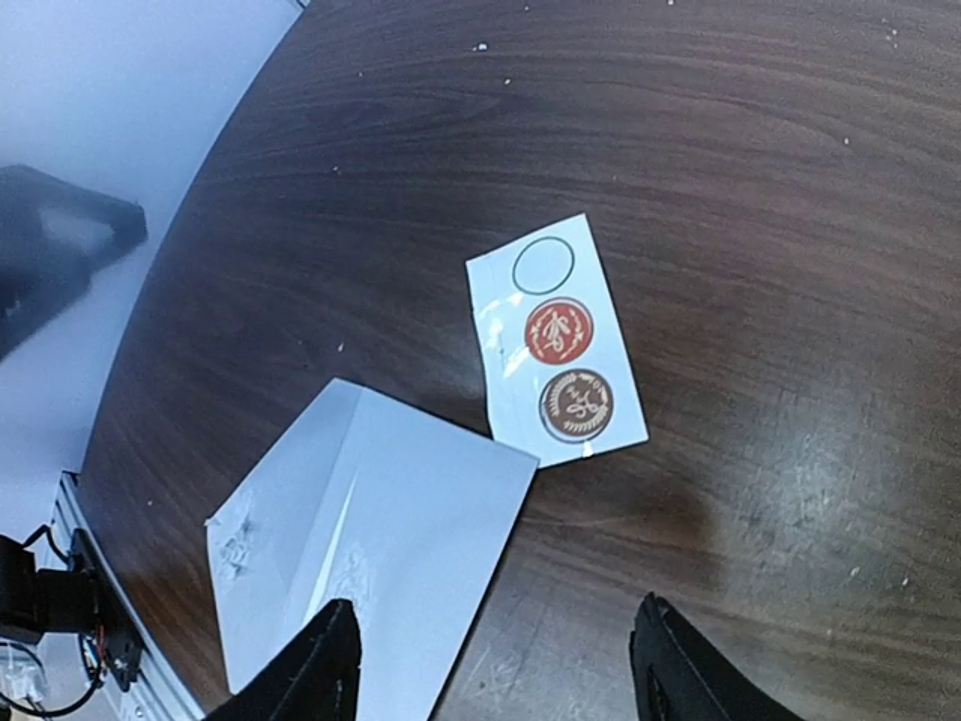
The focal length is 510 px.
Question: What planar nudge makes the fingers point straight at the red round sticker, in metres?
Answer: 0.030 meters right / 0.005 meters up

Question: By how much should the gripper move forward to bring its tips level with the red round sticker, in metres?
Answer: roughly 0.152 meters

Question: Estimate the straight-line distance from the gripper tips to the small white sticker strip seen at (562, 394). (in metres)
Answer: roughly 0.137 meters

